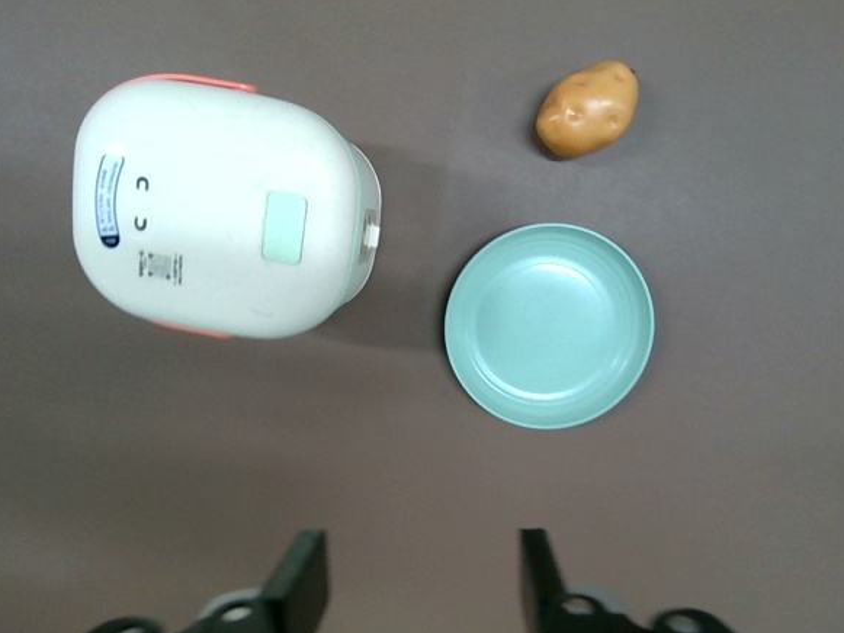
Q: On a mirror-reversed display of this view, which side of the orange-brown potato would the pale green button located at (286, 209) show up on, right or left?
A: right
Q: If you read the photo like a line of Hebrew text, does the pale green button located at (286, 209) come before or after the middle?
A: after
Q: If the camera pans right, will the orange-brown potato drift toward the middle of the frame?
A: yes
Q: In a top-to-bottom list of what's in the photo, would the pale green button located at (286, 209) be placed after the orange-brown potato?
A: yes
